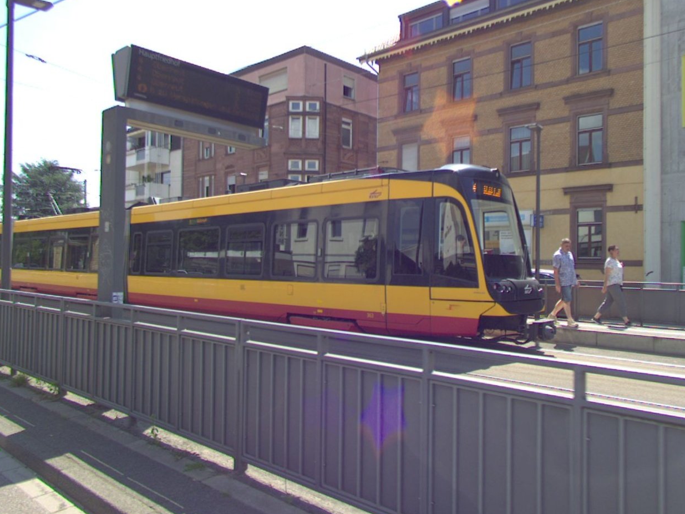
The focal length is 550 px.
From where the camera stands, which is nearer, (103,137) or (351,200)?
(103,137)

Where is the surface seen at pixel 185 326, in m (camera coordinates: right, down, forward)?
(-3.91, 1.68, 13.93)

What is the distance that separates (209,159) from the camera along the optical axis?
4089 cm

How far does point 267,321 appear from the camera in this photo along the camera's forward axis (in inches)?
509

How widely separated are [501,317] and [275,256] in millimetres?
5543

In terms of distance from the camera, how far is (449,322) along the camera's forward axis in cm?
969

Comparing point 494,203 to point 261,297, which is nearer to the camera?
point 494,203

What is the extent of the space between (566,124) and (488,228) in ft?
45.0

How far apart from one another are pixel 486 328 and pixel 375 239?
2.72m

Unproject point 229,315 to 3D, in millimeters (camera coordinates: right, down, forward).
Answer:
(-2784, 1407, 13815)

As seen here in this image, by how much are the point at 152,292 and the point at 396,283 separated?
903cm

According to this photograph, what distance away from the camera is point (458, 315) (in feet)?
31.4

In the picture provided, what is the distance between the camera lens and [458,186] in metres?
9.62

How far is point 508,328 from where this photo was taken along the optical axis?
395 inches

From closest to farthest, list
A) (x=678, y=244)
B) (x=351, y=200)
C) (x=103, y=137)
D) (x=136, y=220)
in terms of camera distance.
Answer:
(x=103, y=137) → (x=351, y=200) → (x=136, y=220) → (x=678, y=244)

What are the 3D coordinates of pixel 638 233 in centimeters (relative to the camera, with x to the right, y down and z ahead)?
(1135, -89, 2100)

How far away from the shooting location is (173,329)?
1352 cm

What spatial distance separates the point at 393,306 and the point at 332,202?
2.60 m

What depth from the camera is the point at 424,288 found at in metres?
9.93

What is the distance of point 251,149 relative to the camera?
6327 millimetres

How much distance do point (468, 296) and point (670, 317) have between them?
5.35m

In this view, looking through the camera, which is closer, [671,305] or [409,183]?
[409,183]

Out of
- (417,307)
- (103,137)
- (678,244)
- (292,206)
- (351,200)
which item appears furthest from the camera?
(678,244)
